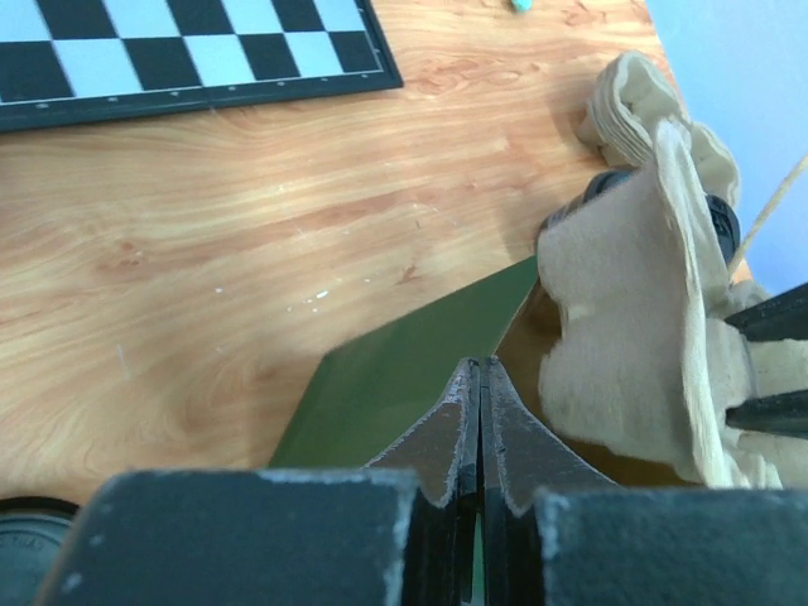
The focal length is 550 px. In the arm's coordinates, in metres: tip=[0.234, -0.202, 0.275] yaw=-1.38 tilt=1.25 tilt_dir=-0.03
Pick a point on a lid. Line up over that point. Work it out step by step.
Lid: pixel (1, 539)
Spot straight below the gripper: (262, 430)
Error right in the image ≈ -0.116 m
Error up in the image ≈ -0.057 m
Image right, in the arm's axes = (cos(yaw), sin(yaw)) = (cos(-1.38), sin(-1.38)) = (0.190, -0.982)
Image up, in the arm's axes = (-sin(yaw), cos(yaw)) = (0.982, 0.190)
Move = error right * image right + error up * image up = -0.116 * (0.190, -0.982) + (-0.057) * (0.982, 0.190) = (-0.078, 0.103) m
New position = tip + move = (0.234, -0.202) + (-0.078, 0.103) = (0.156, -0.099) m
Distance to move = sqrt((-0.078)^2 + 0.103^2) = 0.129 m
Lined up already (within 0.02 m)? 0.129 >= 0.02, so no
